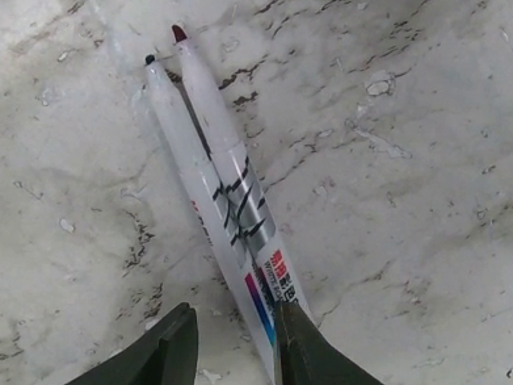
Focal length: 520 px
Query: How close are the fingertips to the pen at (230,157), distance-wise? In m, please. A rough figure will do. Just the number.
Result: 0.04
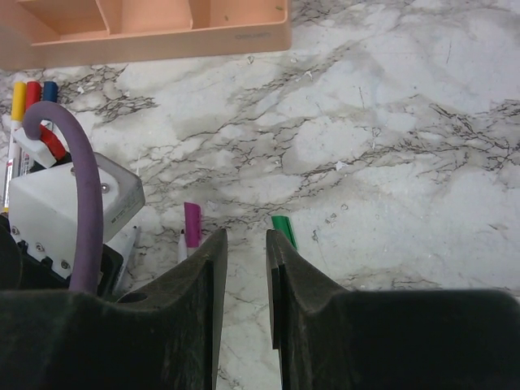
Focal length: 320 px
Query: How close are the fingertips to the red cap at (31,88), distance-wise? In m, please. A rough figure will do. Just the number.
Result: 0.33
